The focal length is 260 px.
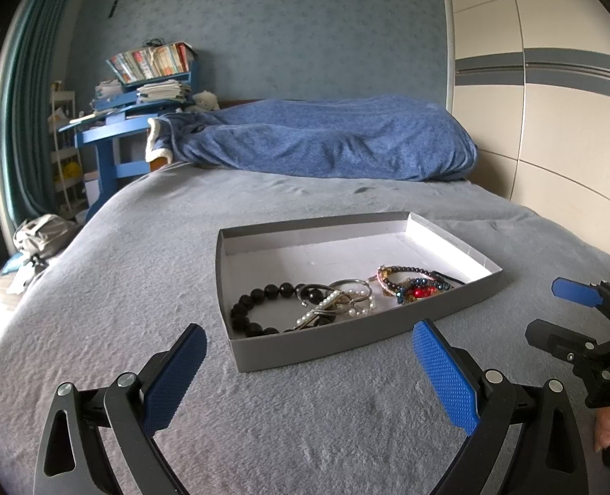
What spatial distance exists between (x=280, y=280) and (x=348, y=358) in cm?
12.3

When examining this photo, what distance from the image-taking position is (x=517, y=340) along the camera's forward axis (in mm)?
177

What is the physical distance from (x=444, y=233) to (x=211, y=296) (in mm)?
309

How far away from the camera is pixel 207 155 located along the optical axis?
876 mm

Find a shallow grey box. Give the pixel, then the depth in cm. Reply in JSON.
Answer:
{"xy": [323, 351], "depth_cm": 17.6}

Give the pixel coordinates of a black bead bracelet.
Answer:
[254,301]

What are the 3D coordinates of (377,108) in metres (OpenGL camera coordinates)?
(0.341, 0.666, -1.068)

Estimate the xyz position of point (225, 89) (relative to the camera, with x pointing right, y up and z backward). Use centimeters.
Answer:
(-53.3, 106.2, -143.3)

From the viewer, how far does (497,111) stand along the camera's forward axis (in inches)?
45.80

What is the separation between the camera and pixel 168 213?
46.3cm

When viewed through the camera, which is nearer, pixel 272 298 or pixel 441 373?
pixel 441 373

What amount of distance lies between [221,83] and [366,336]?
1800mm

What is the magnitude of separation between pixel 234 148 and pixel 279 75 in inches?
37.63

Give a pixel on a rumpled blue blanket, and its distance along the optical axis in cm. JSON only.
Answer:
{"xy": [323, 144], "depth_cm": 92.6}

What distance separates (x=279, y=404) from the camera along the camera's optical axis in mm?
143

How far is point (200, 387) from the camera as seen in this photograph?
0.148m

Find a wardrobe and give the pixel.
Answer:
(553,103)

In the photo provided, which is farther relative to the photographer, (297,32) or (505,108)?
(297,32)

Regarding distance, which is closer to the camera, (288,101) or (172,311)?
(172,311)

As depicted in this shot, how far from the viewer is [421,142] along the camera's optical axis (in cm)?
90.9

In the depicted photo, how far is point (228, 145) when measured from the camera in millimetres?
896
